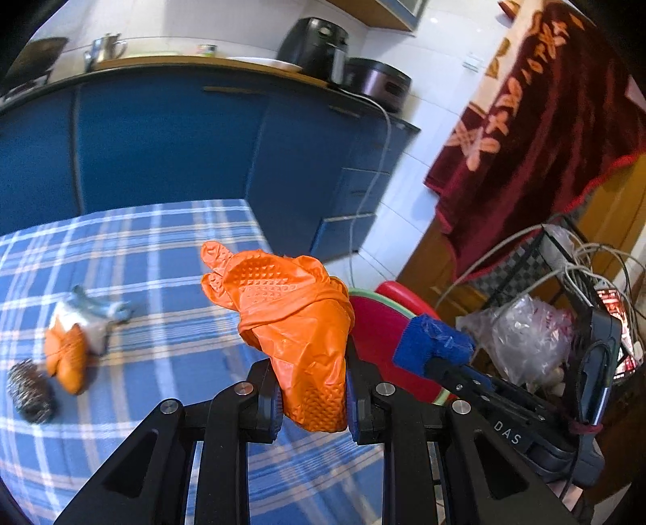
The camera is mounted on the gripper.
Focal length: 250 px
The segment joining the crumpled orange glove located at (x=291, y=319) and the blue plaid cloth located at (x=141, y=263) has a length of 250 mm.
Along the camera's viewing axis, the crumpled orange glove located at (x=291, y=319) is 102 mm out.
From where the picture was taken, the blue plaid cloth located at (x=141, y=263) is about 247 mm away.
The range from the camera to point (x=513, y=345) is 320 mm.
